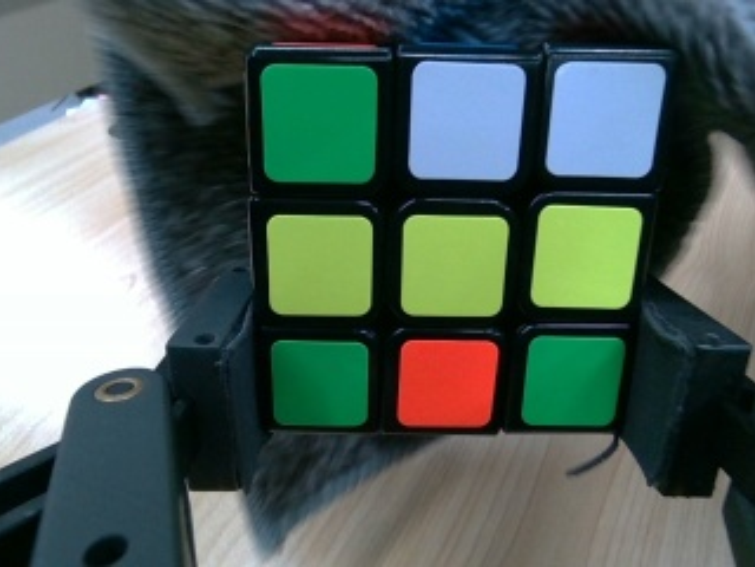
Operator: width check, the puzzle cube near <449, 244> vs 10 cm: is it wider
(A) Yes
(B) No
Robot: (B)
